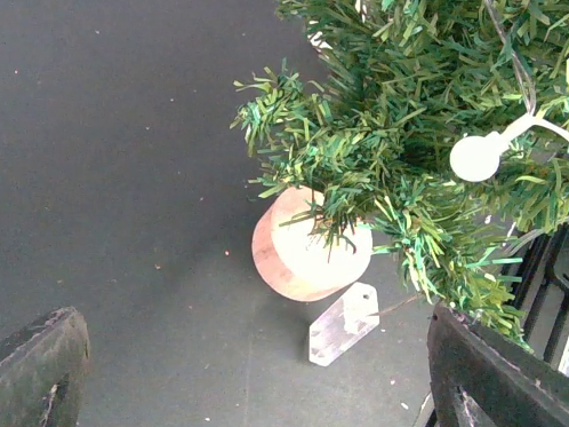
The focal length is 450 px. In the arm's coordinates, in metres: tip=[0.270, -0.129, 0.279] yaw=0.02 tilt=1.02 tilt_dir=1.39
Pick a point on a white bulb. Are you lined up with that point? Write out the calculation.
White bulb: pixel (477, 153)
Where the gripper would land if it went straight down: (148, 412)
Error right in the picture ≈ 0.077 m
Error up in the picture ≈ 0.064 m
Picture right, in the arm's axes = (cos(yaw), sin(yaw)) = (cos(0.02), sin(0.02)) = (1.000, 0.020)
Picture up, in the arm's axes = (-sin(yaw), cos(yaw)) = (-0.020, 1.000)
Move = error right × picture right + error up × picture up = 0.077 × (1.000, 0.020) + 0.064 × (-0.020, 1.000) = (0.076, 0.066) m
New position = tip + move = (0.270, -0.129) + (0.076, 0.066) = (0.346, -0.063) m
Length of the move = √(0.076² + 0.066²) = 0.101 m
Lined up (within 0.02 m)? 0.101 ≥ 0.02, so no
